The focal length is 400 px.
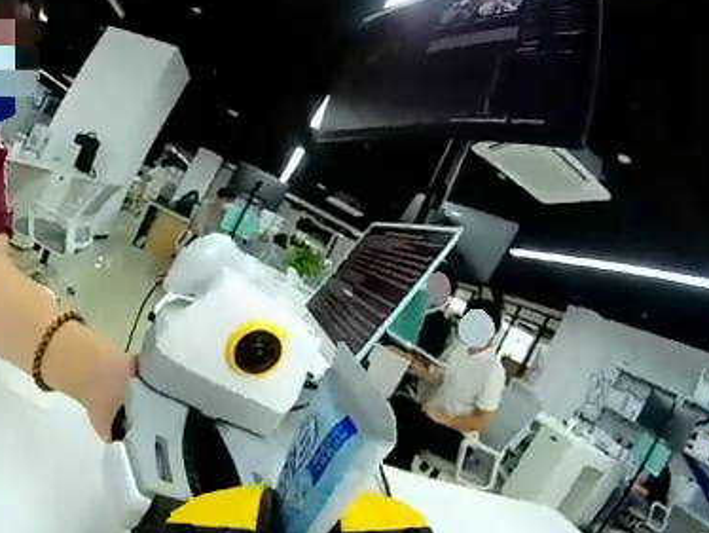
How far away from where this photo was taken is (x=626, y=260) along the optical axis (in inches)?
137.42

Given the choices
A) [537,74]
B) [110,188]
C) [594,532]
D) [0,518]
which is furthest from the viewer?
[594,532]

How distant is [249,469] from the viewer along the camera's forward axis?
15.7 centimetres

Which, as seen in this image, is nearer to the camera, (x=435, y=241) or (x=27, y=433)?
(x=27, y=433)

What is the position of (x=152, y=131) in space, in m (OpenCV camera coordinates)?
(-2.338, -1.674, 4.151)

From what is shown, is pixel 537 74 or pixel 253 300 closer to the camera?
pixel 253 300

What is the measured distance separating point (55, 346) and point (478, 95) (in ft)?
1.826

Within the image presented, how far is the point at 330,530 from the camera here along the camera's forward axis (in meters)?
0.074

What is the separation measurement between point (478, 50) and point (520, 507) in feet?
2.775

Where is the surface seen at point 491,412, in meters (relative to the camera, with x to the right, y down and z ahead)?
(0.737, 0.737, 1.904)

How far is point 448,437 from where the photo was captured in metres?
1.871

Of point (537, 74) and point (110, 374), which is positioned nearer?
point (110, 374)

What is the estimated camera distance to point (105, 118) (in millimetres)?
3466

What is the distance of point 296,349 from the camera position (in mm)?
178

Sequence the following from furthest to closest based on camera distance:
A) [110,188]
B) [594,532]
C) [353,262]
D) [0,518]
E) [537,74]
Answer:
[594,532] > [110,188] > [353,262] > [537,74] > [0,518]

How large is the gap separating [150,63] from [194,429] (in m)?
4.676

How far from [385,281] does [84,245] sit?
236.1cm

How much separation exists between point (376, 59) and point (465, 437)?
1763 mm

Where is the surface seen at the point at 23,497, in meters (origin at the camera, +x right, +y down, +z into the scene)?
(-0.222, 0.155, 0.167)

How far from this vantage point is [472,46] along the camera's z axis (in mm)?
534

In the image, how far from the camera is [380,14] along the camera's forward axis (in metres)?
0.777

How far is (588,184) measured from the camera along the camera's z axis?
2.630 meters

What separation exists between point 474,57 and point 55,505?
709 mm
